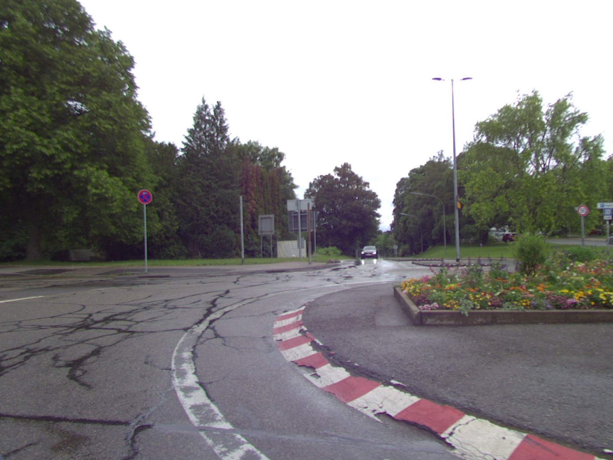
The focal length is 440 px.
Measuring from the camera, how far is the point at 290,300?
10.1 meters

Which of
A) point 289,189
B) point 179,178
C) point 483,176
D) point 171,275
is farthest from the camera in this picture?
point 289,189

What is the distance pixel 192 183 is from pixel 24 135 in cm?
1419

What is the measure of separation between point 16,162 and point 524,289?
23.3m

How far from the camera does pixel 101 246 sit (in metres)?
37.5

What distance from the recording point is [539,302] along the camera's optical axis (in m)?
6.10

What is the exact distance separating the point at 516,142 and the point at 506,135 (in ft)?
4.71

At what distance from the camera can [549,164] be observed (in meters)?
42.9

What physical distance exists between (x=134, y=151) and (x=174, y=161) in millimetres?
12544

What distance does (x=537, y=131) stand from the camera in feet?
132

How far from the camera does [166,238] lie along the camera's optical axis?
1441 inches

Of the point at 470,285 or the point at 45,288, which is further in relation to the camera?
the point at 45,288

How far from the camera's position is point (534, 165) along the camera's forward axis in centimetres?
4073

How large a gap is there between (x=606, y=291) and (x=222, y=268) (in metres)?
17.0

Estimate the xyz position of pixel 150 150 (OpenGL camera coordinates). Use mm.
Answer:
(-12586, 6280, -36354)

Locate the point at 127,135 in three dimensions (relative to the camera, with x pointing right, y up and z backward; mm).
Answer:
(-10132, 5198, -25504)

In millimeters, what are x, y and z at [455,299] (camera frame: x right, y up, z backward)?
(2205, -998, -6383)

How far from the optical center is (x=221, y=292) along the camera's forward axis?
1188cm

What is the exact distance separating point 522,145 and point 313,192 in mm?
40872

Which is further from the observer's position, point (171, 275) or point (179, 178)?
point (179, 178)

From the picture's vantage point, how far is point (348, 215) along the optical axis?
76111 mm

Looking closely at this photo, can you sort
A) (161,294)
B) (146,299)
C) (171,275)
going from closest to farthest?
(146,299), (161,294), (171,275)
